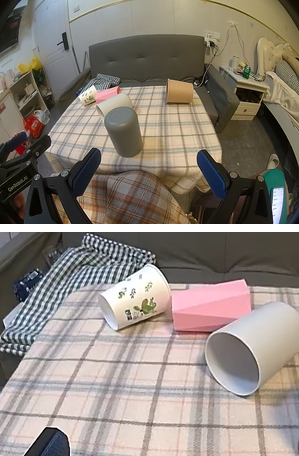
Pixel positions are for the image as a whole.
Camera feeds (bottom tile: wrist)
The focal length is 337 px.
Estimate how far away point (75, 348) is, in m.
0.41
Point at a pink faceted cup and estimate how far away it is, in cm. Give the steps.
Pixel: (208, 307)
Edges: (171, 313), (251, 302)
Span in pixels = sqrt((251 - 171)^2 + (313 - 302)^2) = 81 px
True span ≈ 9.7 cm
Depth = focal length * true span / span in pixels = 337 * 9.7 / 81 = 40.4 cm
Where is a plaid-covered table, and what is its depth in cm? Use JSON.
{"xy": [149, 430], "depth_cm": 30.3}
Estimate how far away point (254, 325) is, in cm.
32.7
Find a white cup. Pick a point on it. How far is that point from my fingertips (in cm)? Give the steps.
Where the fingertips would meet: at (190, 427), depth ≈ 13.1 cm
White cup: at (255, 346), depth ≈ 30.7 cm
Ahead = object depth - fingertip depth = 30.7 - 13.1 = 17.6 cm
Right of the fingertips ≈ 6.1 cm
Down from the fingertips ≈ -2.9 cm
Straight-line distance = sqrt(ahead^2 + right^2 + down^2) = sqrt(17.6^2 + 6.1^2 + (-2.9)^2) = 18.9 cm
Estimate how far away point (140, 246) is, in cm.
109.0
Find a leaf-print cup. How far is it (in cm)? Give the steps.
Pixel: (135, 304)
Edges: (125, 280), (146, 319)
Span in pixels = sqrt((146 - 125)^2 + (319 - 280)^2) = 44 px
True span ≈ 5.8 cm
Depth = focal length * true span / span in pixels = 337 * 5.8 / 44 = 44.4 cm
